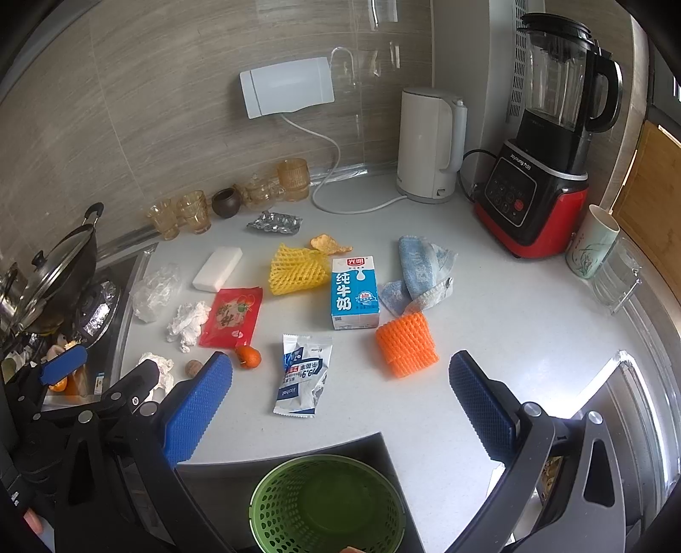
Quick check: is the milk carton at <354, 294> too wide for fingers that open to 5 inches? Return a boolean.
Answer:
False
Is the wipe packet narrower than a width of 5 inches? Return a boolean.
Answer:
True
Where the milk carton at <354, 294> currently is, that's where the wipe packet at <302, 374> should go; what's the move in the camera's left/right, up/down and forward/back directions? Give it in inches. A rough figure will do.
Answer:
Right by 3 inches, up by 4 inches, forward by 2 inches
